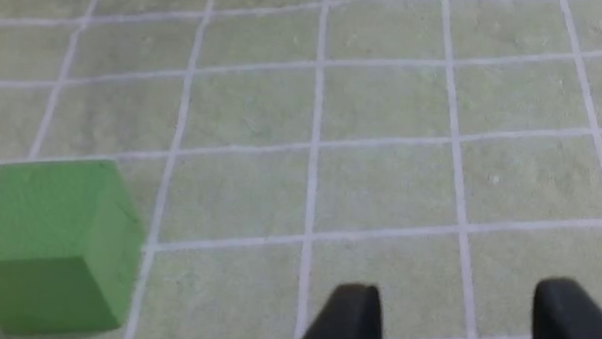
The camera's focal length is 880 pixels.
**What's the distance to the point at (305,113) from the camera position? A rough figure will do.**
approximately 32 cm

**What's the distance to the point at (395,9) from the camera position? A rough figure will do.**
approximately 36 cm

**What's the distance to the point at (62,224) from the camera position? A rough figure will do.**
approximately 25 cm

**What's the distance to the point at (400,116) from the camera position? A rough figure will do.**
approximately 31 cm

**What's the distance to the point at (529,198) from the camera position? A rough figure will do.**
approximately 28 cm

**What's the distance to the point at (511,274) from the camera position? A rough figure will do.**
approximately 26 cm

